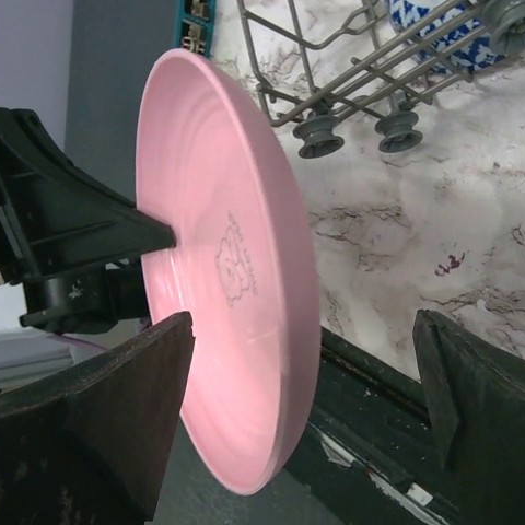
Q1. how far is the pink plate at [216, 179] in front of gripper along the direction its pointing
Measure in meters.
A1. Approximately 0.090 meters.

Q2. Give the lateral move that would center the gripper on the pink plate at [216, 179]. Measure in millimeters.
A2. 47 millimeters to the left.

